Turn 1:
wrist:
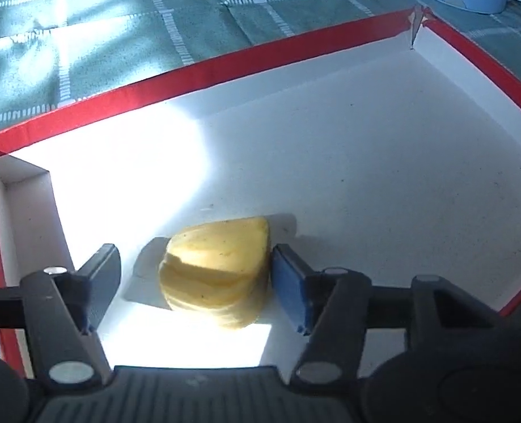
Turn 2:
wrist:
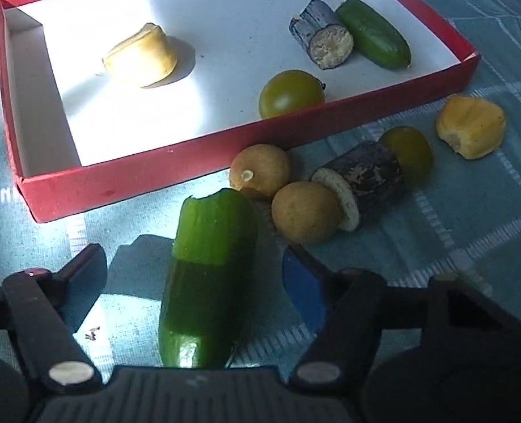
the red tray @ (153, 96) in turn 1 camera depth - 22cm
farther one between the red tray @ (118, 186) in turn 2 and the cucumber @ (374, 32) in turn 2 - the cucumber
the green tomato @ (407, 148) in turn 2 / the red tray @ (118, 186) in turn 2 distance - 14cm
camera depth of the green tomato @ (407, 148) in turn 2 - 21cm
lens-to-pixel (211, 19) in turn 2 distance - 29cm
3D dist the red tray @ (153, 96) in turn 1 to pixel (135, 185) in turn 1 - 5cm
